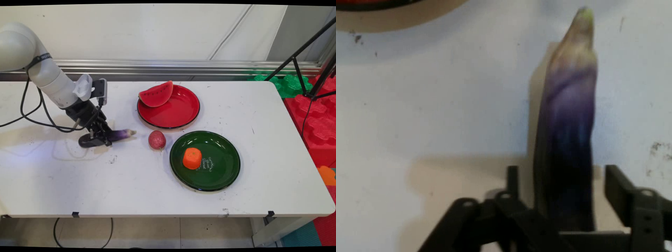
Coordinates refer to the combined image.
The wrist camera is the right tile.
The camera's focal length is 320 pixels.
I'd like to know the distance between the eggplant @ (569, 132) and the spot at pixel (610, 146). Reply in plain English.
The vector from the eggplant @ (569, 132) to the spot at pixel (610, 146) has a length of 5.5 centimetres.
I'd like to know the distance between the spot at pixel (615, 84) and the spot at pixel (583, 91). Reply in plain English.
The vector from the spot at pixel (615, 84) to the spot at pixel (583, 91) has a length of 5.6 centimetres.
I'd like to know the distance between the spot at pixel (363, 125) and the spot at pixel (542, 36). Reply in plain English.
The vector from the spot at pixel (363, 125) to the spot at pixel (542, 36) has a length of 13.9 centimetres.
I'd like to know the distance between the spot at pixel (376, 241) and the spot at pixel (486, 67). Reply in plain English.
The vector from the spot at pixel (376, 241) to the spot at pixel (486, 67) has a length of 14.1 centimetres.
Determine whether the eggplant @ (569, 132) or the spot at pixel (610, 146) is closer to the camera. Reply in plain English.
Comparing the eggplant @ (569, 132) with the spot at pixel (610, 146), the nearer to the camera is the eggplant @ (569, 132).
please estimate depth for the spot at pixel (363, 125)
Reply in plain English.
From where the picture was taken, the spot at pixel (363, 125) is about 22.3 centimetres away.
